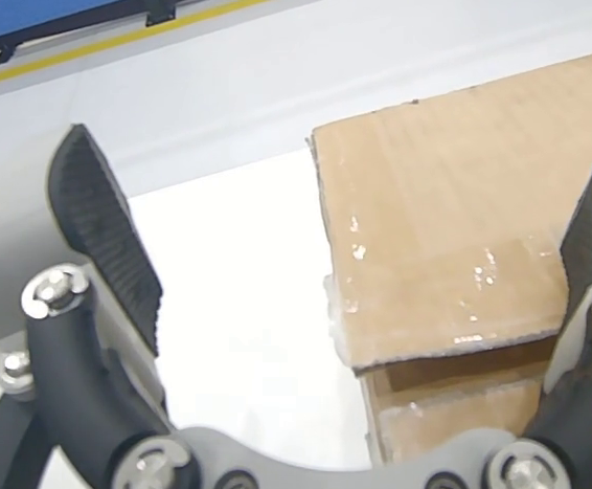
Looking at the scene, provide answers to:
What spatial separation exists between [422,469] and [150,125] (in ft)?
5.637

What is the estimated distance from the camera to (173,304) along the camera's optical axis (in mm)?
378

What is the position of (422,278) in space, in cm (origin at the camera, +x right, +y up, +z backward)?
(3.3, -0.9, -13.1)

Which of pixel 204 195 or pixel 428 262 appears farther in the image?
pixel 204 195

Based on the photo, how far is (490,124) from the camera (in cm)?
16.9

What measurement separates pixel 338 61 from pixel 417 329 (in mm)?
1659

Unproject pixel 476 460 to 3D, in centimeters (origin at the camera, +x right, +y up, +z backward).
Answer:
(2.3, -2.7, -6.6)

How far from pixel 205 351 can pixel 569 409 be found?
11.64 inches

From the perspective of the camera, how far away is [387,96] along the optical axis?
146.5cm

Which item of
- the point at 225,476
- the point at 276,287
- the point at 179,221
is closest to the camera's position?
the point at 225,476

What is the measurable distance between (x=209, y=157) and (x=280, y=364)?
4.008ft

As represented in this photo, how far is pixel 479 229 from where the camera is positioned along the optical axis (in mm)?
138

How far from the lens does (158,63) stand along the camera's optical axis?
6.265ft

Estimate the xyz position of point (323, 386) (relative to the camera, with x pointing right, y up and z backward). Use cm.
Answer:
(1.7, -8.2, -31.2)

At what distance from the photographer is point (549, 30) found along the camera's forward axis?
146.7cm

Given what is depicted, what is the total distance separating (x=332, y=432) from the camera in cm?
29.5

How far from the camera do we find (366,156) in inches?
6.87

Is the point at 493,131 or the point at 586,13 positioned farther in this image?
the point at 586,13

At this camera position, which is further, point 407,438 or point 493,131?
point 493,131

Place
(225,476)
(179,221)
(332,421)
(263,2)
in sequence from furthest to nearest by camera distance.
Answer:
(263,2) → (179,221) → (332,421) → (225,476)

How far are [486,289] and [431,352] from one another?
0.073 feet

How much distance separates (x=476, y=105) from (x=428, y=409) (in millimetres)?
112

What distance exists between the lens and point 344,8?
186.3 cm
